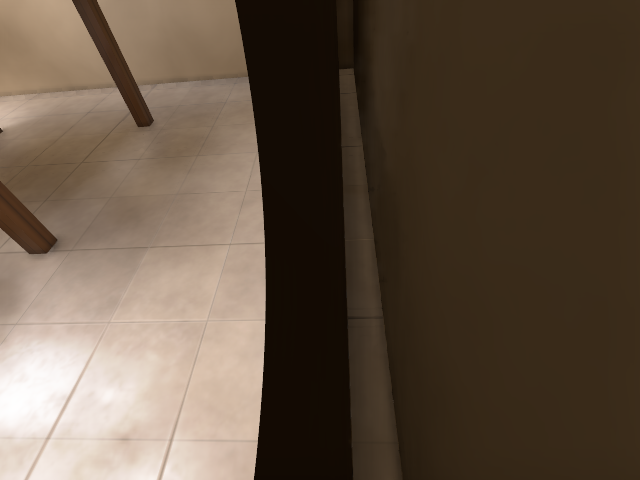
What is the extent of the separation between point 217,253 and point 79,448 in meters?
0.601

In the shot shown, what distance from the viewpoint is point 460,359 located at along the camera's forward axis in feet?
0.920

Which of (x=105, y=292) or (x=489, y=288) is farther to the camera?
(x=105, y=292)

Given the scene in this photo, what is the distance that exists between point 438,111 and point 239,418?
0.749m

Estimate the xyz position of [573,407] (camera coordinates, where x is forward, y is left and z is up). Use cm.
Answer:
(13.9, -10.9, -7.2)

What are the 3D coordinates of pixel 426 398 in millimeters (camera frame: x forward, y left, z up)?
(414, -136, -203)

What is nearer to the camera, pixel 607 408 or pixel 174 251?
pixel 607 408

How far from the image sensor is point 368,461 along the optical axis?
0.667 metres

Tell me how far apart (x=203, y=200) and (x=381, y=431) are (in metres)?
1.045

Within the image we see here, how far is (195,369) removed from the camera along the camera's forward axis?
2.733ft

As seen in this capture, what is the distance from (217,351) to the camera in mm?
862

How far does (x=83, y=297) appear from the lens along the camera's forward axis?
102.7cm

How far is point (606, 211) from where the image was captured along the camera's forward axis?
0.118 m

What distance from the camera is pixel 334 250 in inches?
5.29

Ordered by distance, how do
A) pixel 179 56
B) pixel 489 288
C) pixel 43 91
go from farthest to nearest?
pixel 43 91
pixel 179 56
pixel 489 288

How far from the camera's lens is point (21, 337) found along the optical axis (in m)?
0.944

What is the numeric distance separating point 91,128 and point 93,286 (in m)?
1.302

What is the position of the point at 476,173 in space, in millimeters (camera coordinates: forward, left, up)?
(232, -112, 48)

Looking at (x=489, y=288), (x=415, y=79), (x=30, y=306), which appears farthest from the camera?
(x=30, y=306)

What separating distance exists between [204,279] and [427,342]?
812 millimetres

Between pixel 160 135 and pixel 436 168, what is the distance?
5.902 ft

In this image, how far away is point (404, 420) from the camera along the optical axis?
59.7cm

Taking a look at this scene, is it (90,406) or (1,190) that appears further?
(1,190)
